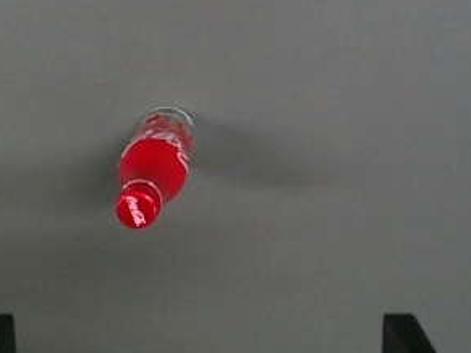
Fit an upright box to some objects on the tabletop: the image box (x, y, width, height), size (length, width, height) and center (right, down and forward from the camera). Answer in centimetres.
- red bottle: [117, 107, 76, 123]; [4.4, 4.2, 18.9]; [-5.9, -2.0, 49.2] cm

